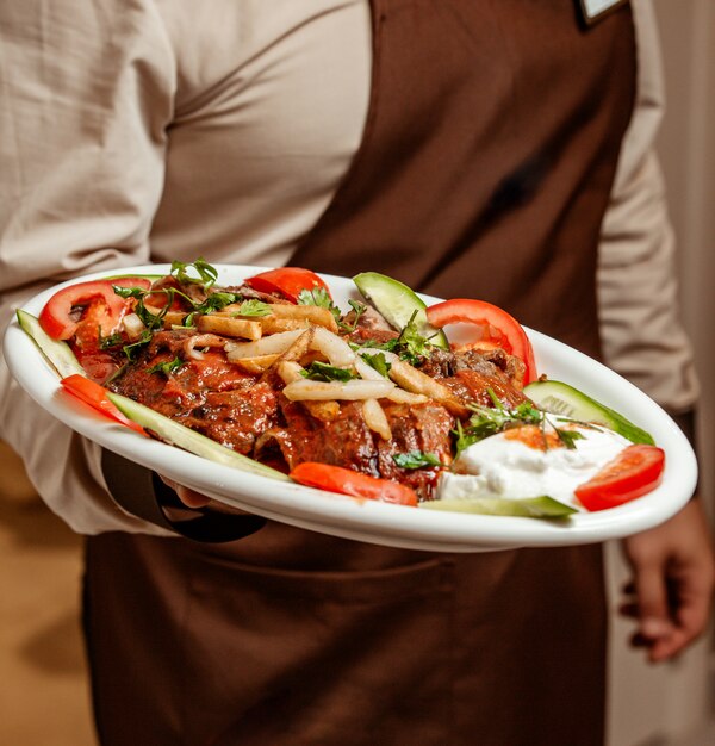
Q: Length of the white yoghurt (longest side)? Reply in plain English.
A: A ruler laid along the white yoghurt would read about 0.089 m.
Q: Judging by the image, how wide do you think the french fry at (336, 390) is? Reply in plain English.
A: The span of the french fry at (336, 390) from edge to edge is 0.008 m.
